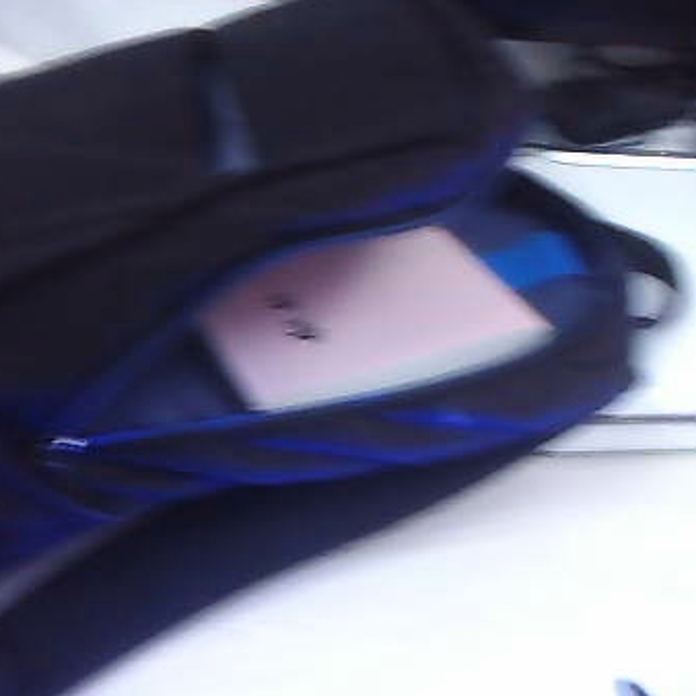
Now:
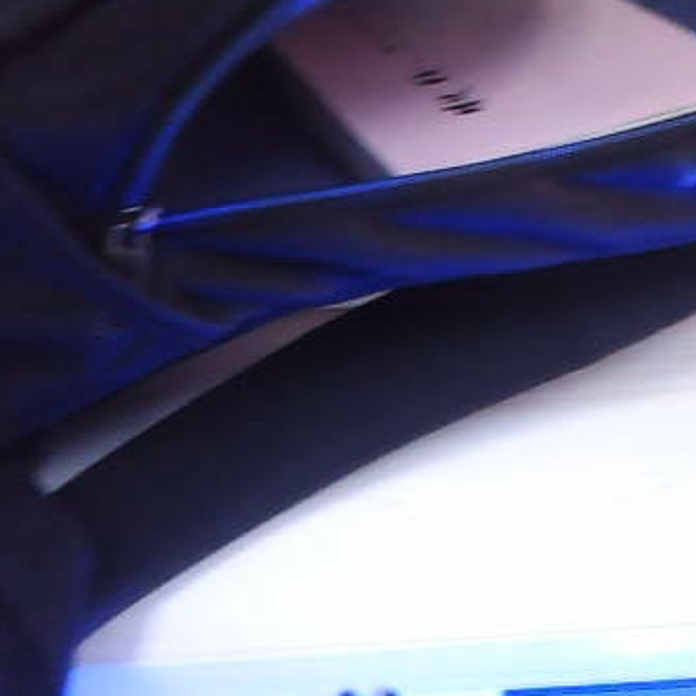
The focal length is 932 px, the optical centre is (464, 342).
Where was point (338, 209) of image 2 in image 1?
[205, 438]
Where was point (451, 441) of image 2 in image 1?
[283, 581]
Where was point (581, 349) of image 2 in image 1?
[380, 516]
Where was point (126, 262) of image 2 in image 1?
[50, 474]
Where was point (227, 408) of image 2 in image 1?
[113, 559]
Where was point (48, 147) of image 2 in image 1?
[0, 398]
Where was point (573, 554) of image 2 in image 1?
[362, 673]
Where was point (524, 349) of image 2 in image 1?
[338, 517]
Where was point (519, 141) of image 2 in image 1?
[341, 372]
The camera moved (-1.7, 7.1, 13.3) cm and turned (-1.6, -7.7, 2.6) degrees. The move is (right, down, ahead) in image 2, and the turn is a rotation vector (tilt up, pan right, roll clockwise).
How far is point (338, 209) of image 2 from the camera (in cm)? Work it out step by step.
Same point in image 1: (205, 438)
Lens distortion: small
With the camera's turn undone = (205, 438) rotated by (1.6, 7.7, -2.6) degrees = (340, 418)
Shift in y = 418 - 209 = 209 px
Pixels from centre = 418 - 342 = 76 px
Depth = (focal length * move down - pixels from centre * move ahead) / shift = (932 * 7.1 - 76 * 13.3) / 209 = (6617.2 - 1010.8) / 209 = 5606.4 / 209 = 26.8 cm
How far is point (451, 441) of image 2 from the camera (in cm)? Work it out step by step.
Same point in image 1: (283, 581)
Lens distortion: small
With the camera's turn undone = (283, 581) rotated by (1.6, 7.7, -2.6) degrees = (421, 555)
Shift in y = 555 - 441 = 114 px
Pixels from centre = 555 - 342 = 213 px
Depth = (focal length * move down - pixels from centre * move ahead) / shift = (932 * 7.1 - 213 * 13.3) / 114 = (6617.2 - 2832.9) / 114 = 3784.3 / 114 = 33.2 cm
